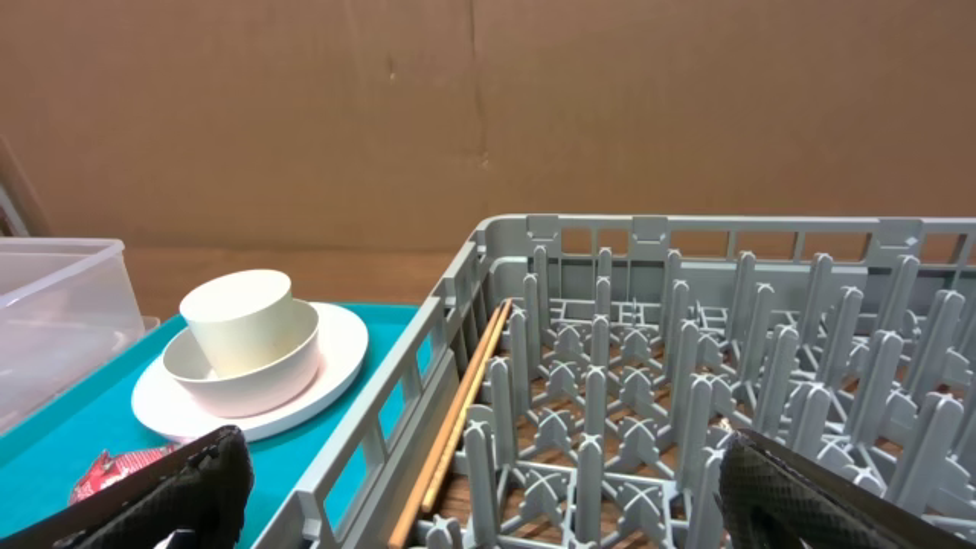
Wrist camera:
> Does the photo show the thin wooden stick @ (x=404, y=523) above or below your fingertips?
Below
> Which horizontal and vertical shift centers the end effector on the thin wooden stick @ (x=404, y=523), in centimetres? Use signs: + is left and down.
4.2, 15.6
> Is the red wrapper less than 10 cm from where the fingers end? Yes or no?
No
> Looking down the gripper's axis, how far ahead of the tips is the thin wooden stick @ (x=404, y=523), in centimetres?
10.8
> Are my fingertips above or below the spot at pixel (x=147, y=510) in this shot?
Above
